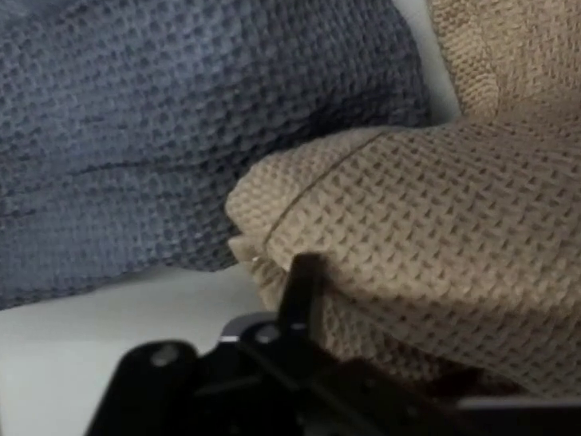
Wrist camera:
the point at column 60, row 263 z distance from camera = 22.0 centimeters.
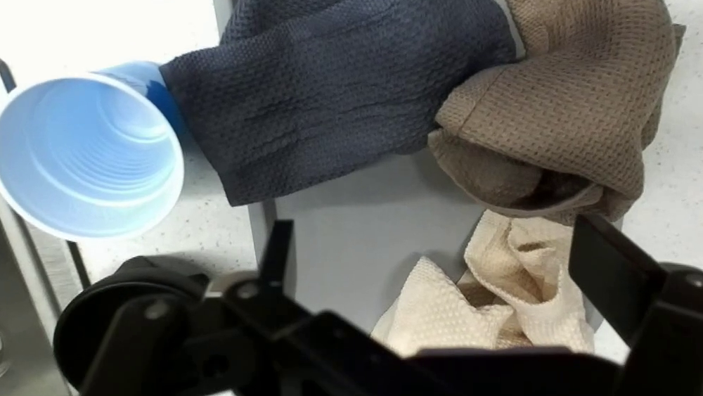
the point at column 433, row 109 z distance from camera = 33.4 centimeters.
